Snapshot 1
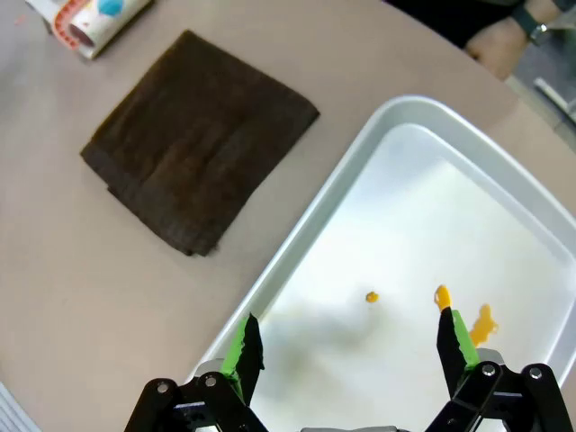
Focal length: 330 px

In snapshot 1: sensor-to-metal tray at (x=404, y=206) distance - 25.2 centimeters.
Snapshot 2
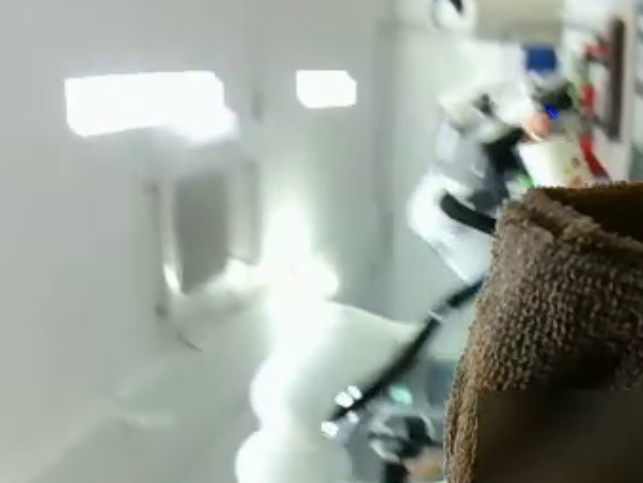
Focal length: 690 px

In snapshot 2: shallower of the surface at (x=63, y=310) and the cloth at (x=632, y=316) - The cloth at (x=632, y=316).
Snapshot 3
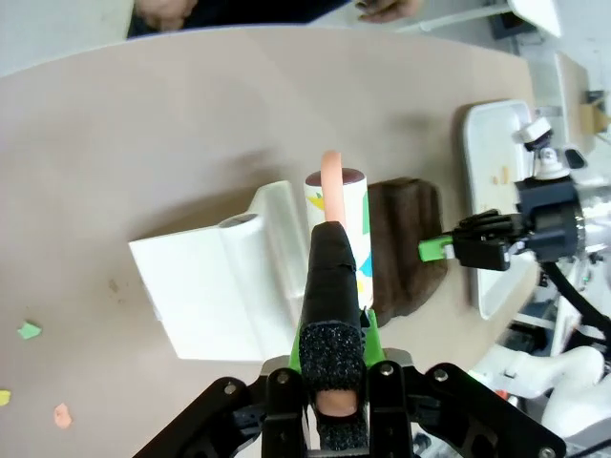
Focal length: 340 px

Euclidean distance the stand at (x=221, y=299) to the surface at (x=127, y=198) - 10.0 centimeters.
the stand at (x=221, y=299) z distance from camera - 21.8 centimeters.
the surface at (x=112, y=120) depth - 20.3 centimeters.
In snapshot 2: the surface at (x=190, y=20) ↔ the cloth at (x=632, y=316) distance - 288.8 centimeters.
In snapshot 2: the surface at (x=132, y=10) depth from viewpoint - 238.4 centimeters.
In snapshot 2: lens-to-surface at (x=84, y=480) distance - 213.9 centimeters.
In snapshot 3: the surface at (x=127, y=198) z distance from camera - 22.1 centimeters.
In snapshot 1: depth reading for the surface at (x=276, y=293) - 24.3 centimeters.
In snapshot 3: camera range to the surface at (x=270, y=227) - 21.1 centimeters.
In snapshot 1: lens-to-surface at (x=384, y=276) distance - 24.4 centimeters.
